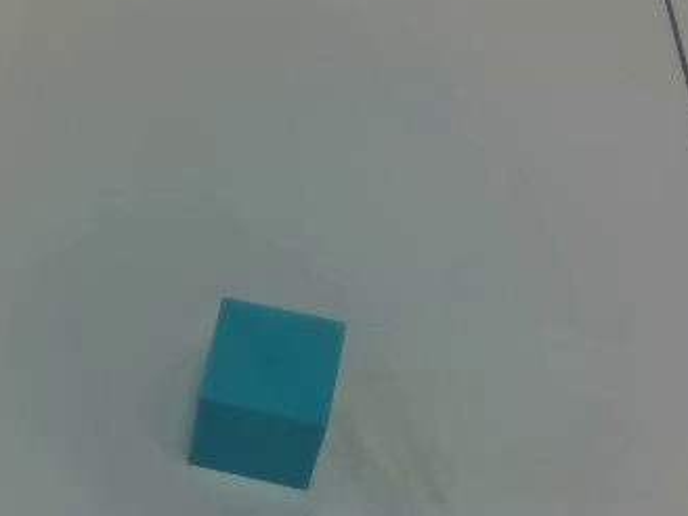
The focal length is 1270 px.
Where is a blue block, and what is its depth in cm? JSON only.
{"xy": [265, 401], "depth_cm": 38.4}
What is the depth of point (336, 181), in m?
0.49
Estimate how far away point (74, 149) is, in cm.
48.9
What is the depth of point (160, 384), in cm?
42.9
